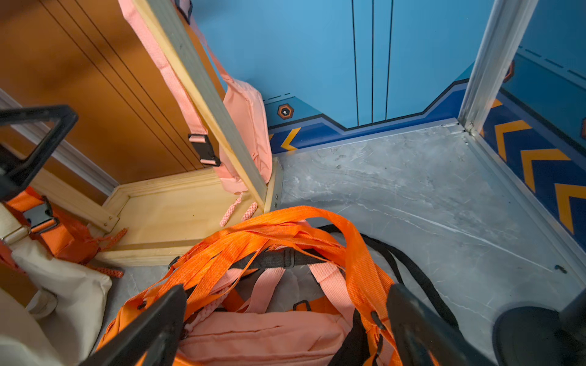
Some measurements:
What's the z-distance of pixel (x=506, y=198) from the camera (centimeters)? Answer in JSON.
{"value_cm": 36.9}

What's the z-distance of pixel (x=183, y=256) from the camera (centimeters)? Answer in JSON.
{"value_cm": 31.6}

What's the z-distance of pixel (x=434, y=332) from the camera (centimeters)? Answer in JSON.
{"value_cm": 6.7}

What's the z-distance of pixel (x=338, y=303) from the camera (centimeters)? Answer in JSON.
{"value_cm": 29.3}

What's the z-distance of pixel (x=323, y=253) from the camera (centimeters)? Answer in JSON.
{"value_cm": 31.6}

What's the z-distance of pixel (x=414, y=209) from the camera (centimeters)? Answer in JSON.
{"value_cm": 40.1}

